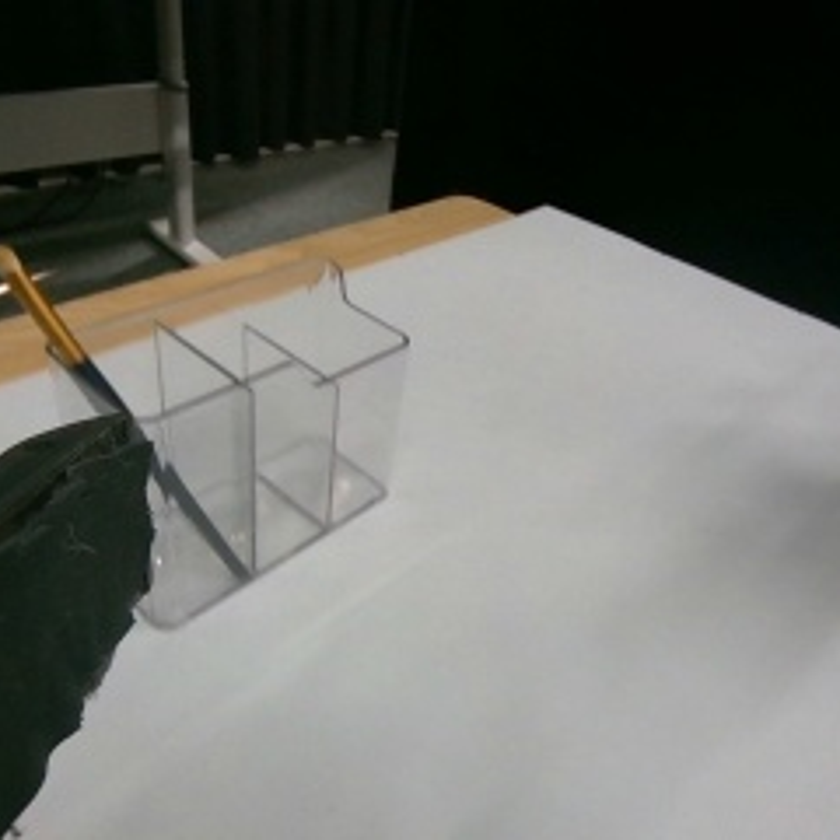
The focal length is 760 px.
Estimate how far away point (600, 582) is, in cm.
34.5
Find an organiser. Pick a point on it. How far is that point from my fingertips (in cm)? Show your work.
Where the fingertips would meet: at (509, 471), depth ≈ 11.4 cm
Organiser: at (260, 386), depth ≈ 26.4 cm
Ahead = object depth - fingertip depth = 26.4 - 11.4 = 15.0 cm
Right of the fingertips ≈ -7.3 cm
Down from the fingertips ≈ -1.9 cm
Straight-line distance = sqrt(ahead^2 + right^2 + down^2) = sqrt(15.0^2 + (-7.3)^2 + (-1.9)^2) = 16.8 cm
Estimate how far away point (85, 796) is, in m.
0.24
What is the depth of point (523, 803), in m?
0.26
